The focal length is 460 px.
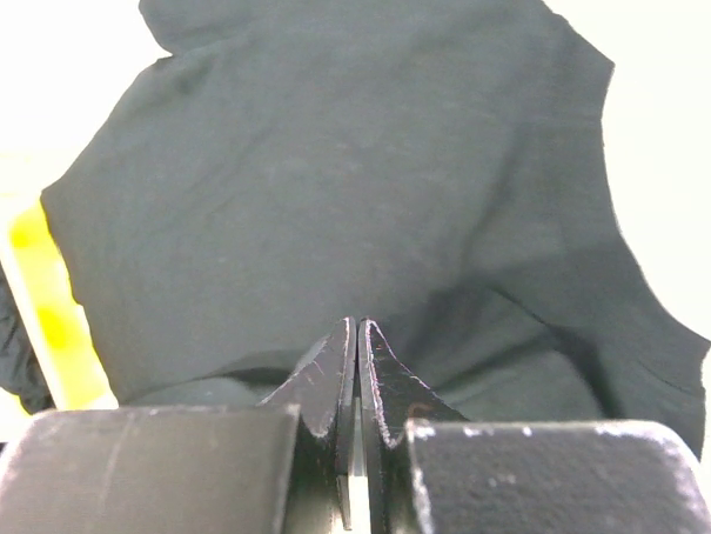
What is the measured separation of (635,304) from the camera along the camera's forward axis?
0.212 metres

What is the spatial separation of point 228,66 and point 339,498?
0.346 metres

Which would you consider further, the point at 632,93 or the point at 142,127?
the point at 142,127

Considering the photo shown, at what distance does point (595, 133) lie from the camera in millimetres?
207

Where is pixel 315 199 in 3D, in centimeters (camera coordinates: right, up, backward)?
(-2.7, 4.6, -31.9)

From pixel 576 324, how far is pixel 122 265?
18.48 inches

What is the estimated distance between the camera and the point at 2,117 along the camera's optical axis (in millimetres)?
548

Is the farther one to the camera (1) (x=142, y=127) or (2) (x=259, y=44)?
(1) (x=142, y=127)

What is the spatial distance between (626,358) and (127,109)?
457 mm

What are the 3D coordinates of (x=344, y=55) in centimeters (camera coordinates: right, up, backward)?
(-0.6, 12.7, -27.9)

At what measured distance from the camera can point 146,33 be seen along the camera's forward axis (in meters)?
0.396

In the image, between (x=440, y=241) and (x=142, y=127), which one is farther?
(x=142, y=127)

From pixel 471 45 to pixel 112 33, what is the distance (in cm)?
36.0

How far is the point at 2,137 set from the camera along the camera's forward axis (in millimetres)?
592

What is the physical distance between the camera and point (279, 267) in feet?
1.173

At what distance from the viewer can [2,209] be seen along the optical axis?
591 millimetres

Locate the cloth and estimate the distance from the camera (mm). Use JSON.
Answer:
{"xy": [353, 186], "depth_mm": 297}

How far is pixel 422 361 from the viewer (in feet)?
0.965
